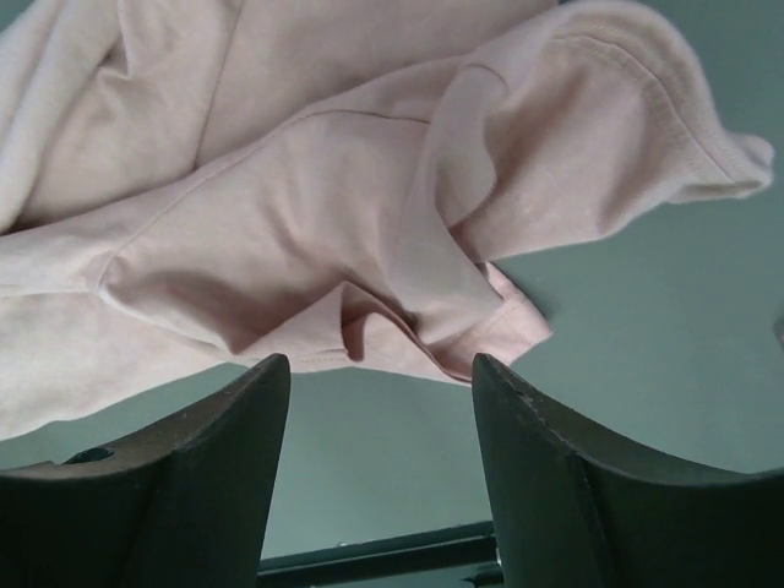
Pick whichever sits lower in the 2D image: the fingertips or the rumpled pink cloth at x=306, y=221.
The fingertips

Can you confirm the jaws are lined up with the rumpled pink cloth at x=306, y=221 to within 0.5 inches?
Nope

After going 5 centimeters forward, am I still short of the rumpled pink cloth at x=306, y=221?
Yep

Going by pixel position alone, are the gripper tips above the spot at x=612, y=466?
Yep

